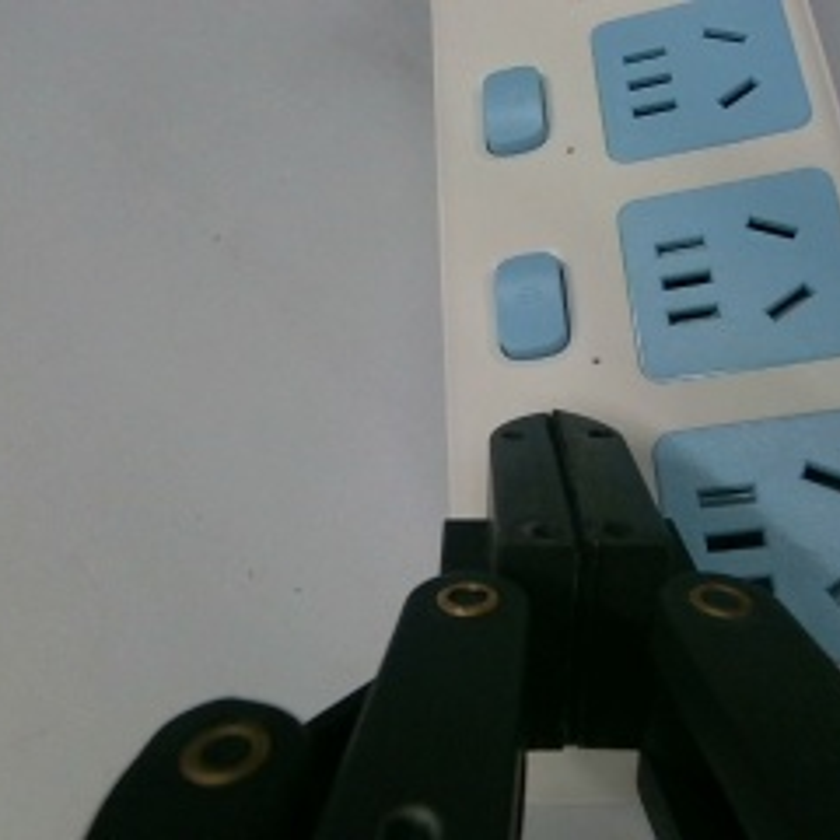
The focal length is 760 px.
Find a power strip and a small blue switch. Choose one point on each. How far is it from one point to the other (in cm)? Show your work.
Power strip: at (670, 299), depth: about 11.9 cm
Small blue switch: at (530, 271), depth: about 12.6 cm
Difference in the image plane: about 2.2 cm
Depth difference = 12.6 - 11.9 = 0.7 cm
Straight-line distance = sqrt(difference in the image plane^2 + depth difference^2) = sqrt(2.2^2 + 0.7^2) = 2.3 cm
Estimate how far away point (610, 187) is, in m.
0.130
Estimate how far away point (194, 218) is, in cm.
19.0
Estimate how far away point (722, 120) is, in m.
0.129
